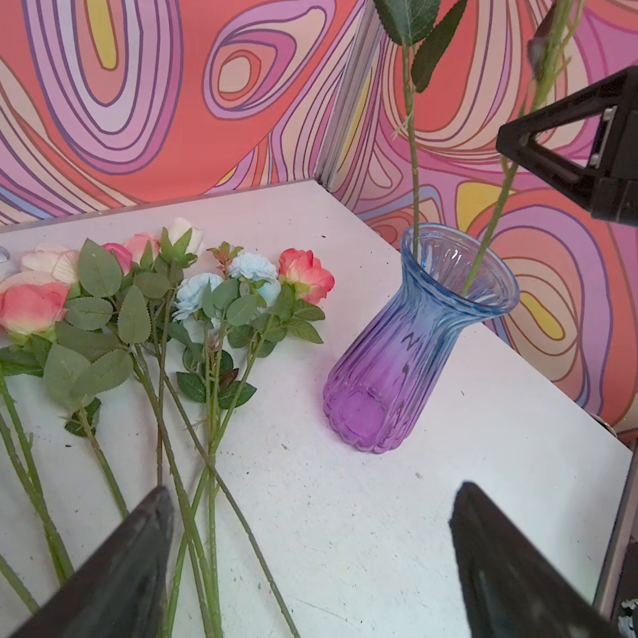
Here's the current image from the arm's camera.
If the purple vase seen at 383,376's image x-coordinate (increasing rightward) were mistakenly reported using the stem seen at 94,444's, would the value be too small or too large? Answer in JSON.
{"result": "too small"}

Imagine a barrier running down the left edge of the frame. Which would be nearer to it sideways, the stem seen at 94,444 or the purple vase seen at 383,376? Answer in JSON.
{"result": "the stem"}

